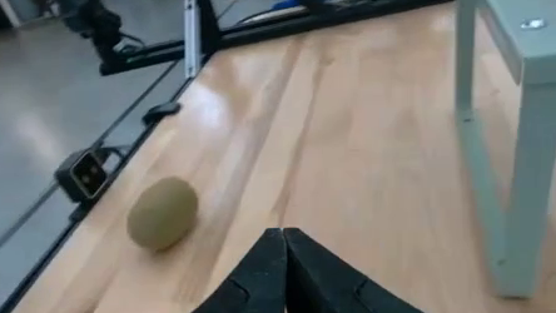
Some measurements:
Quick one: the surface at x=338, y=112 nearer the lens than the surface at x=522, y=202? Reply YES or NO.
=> NO.
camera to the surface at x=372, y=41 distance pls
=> 620 mm.
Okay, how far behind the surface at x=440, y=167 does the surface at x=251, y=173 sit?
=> 64 mm.
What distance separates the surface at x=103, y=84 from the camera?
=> 3583 mm.
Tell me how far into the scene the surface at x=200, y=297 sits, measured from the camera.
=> 298 mm.
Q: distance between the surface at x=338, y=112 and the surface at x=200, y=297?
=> 269 mm.
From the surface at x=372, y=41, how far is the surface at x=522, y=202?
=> 462 mm.
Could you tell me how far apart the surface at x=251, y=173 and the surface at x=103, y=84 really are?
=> 3596 mm.
